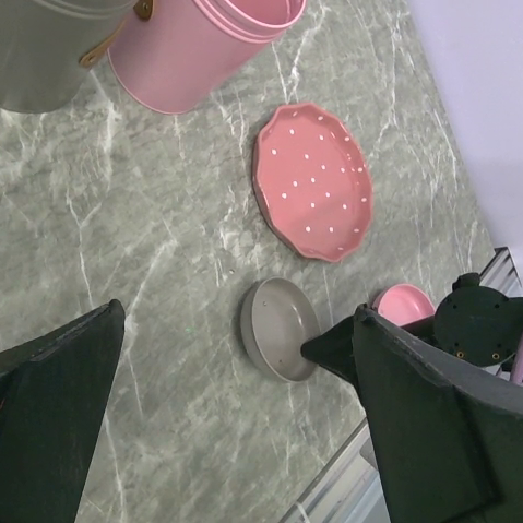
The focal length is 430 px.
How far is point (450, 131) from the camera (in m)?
0.794
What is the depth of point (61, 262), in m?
0.347
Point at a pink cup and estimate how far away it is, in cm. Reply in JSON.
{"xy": [169, 59], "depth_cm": 34.8}
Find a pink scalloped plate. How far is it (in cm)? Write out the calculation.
Pixel: (312, 182)
Edges: (312, 104), (312, 257)
Span in the image = 257 - 104 = 153 px
Physical span ~ 19.2 cm
Distance from the camera = focal length * physical span / span in the image = 430 * 19.2 / 153 = 54.0 cm
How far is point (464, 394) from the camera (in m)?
0.076
